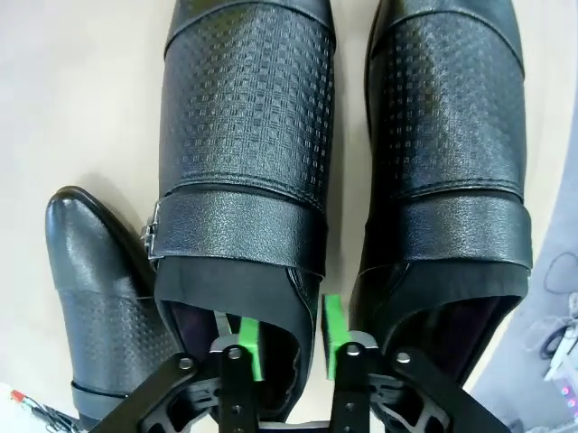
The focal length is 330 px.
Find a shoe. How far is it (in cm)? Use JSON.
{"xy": [237, 229], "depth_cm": 10.5}
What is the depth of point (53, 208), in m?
0.171
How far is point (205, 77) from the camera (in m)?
0.115
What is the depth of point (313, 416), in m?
0.296
